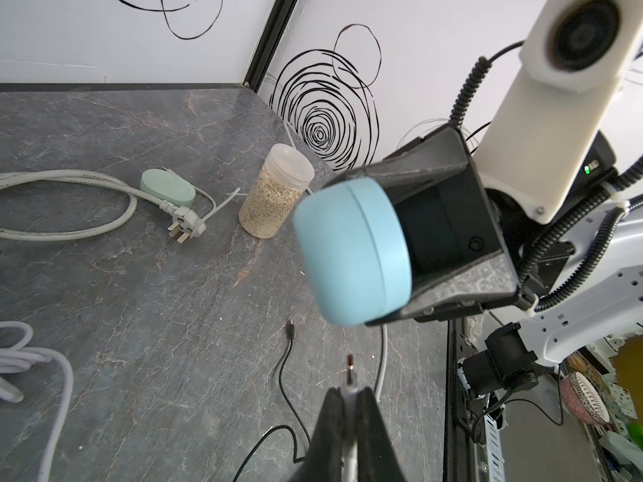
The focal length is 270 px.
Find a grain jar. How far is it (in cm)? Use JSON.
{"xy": [287, 173], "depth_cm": 34.9}
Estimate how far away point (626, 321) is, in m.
0.37
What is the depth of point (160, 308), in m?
0.28
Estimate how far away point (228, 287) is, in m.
0.34
